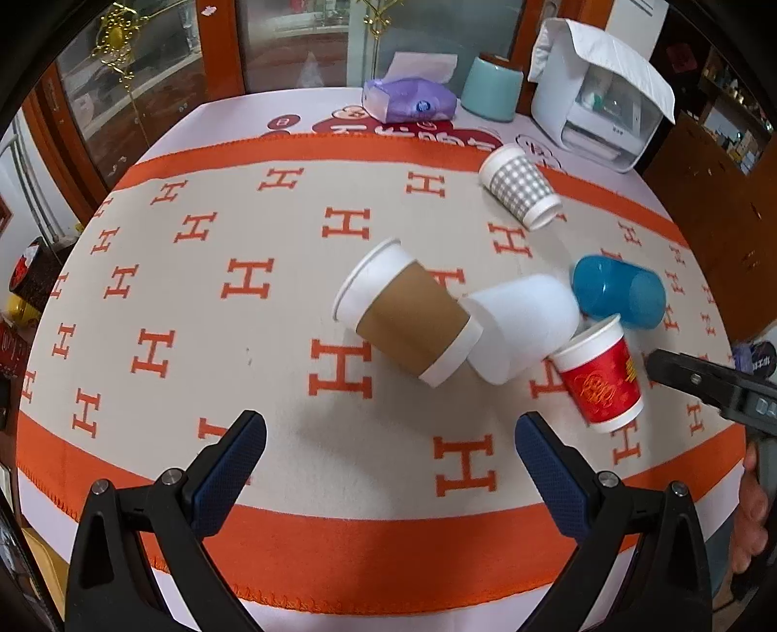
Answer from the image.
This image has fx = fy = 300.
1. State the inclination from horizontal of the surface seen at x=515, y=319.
11°
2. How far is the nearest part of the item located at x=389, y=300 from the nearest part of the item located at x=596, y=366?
7.0 centimeters
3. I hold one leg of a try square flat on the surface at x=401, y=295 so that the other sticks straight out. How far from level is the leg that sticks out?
65°
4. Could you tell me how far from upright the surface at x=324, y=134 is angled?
90°
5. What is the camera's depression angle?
61°
